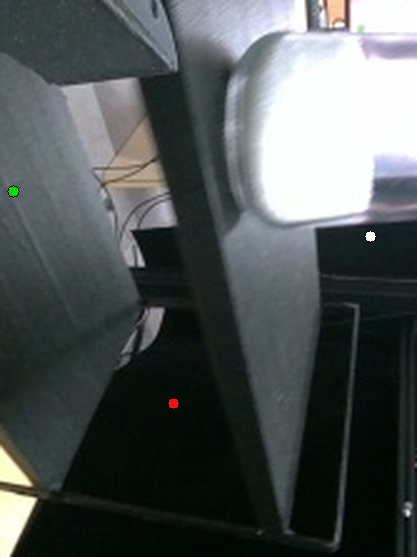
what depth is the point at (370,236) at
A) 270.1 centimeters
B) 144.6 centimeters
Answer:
B)
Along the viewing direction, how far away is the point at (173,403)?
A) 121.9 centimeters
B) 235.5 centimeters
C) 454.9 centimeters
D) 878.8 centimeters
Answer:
A)
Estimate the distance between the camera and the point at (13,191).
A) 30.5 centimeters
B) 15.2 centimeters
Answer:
A)
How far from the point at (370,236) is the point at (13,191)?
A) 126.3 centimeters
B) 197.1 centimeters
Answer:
A)
